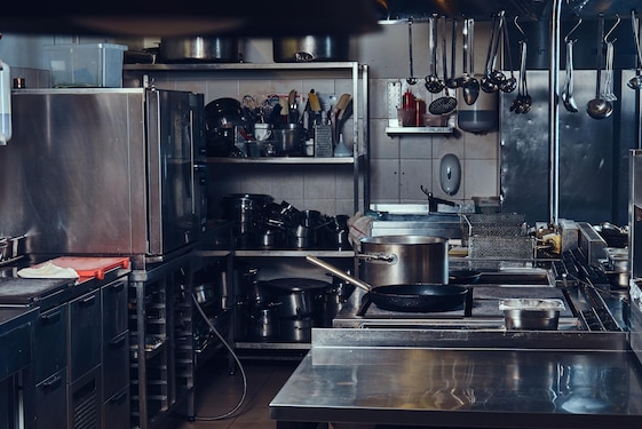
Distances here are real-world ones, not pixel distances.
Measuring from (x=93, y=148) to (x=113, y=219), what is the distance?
1.05ft

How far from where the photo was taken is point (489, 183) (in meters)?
6.16

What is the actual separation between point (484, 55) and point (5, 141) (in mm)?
3226

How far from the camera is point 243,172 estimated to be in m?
6.30

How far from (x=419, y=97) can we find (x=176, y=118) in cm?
202

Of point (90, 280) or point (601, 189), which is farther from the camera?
point (601, 189)

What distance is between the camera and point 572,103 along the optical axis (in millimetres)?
4234

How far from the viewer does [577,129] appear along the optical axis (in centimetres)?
572

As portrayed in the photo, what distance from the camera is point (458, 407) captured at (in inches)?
82.3

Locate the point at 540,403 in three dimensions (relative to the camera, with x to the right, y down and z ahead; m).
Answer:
(0.48, 0.41, 2.12)

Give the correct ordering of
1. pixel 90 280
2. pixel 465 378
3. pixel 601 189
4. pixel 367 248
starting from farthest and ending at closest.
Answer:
pixel 601 189, pixel 90 280, pixel 367 248, pixel 465 378

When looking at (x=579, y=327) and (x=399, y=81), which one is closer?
(x=579, y=327)

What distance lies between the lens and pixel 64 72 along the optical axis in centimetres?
445

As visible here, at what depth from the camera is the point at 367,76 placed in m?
6.02

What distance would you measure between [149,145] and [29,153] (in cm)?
53

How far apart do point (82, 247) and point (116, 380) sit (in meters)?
0.62

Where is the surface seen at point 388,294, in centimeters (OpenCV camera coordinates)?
(20, 23, 284)

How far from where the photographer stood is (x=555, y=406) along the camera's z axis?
2.10m

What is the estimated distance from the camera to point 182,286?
190 inches

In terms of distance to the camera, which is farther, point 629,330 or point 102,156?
point 102,156

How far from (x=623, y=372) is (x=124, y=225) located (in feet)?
8.14

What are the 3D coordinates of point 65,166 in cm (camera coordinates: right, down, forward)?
(-112, -21, 427)

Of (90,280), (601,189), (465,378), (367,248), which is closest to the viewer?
(465,378)
